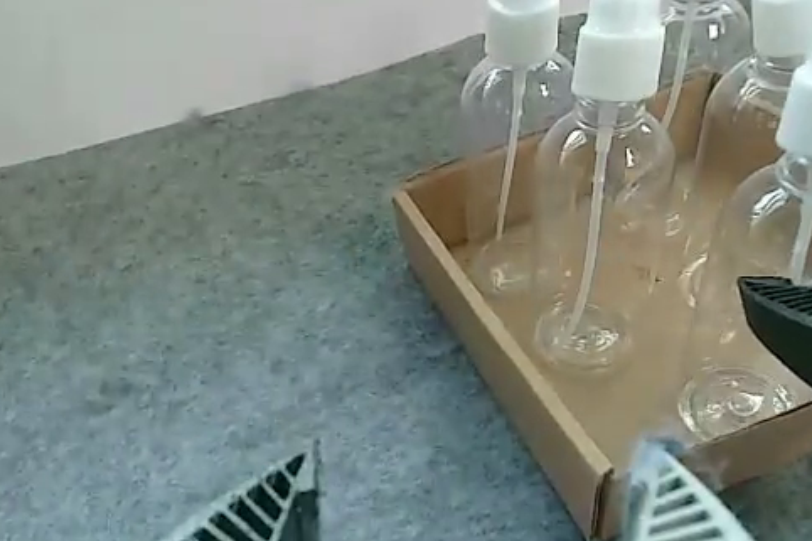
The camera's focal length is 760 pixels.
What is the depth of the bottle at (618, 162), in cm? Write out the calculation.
Actual size ≈ 4.0 cm
Edge pixels: (536, 161), (672, 163)
Size in the image = sqrt((672 - 536)^2 + (163 - 161)^2) = 136 px
Depth = focal length * actual size / size in the image = 760 * 4.0 / 136 = 22.4 cm
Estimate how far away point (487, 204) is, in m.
0.292
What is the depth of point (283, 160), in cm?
40.5
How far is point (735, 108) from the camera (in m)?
0.233
